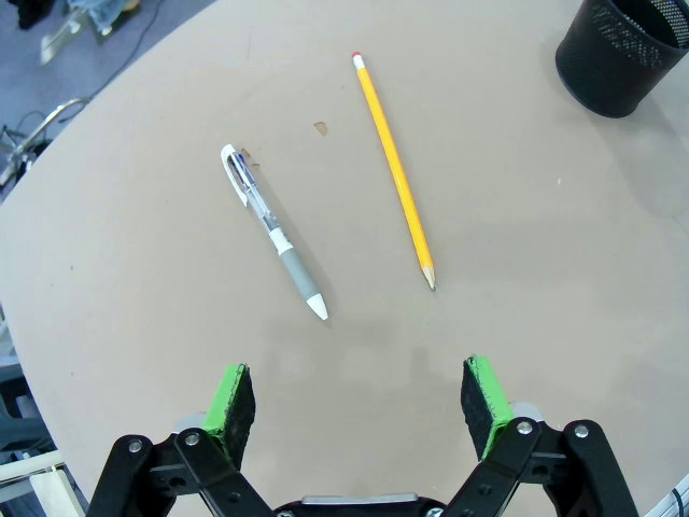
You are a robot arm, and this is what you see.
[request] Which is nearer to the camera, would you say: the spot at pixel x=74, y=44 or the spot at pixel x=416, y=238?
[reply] the spot at pixel x=416, y=238
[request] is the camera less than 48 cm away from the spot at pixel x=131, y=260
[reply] yes
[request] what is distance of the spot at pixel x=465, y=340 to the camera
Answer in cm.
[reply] 23.4 cm
